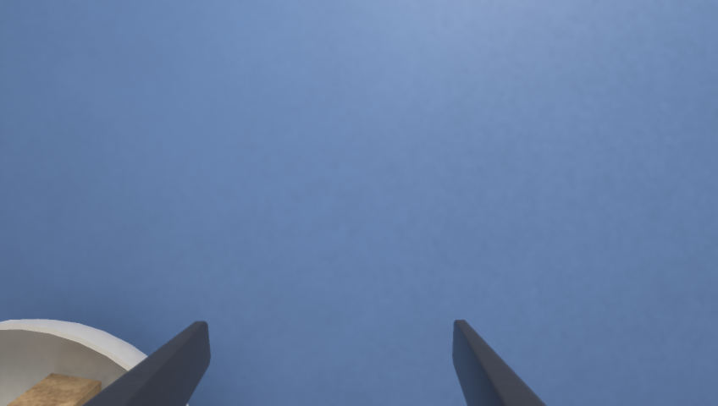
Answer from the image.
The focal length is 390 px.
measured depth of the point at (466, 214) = 220 mm
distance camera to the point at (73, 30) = 215 mm
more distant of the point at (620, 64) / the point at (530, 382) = The point at (530, 382)
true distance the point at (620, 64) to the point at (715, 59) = 47 mm
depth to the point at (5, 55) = 220 mm
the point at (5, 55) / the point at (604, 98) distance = 332 mm
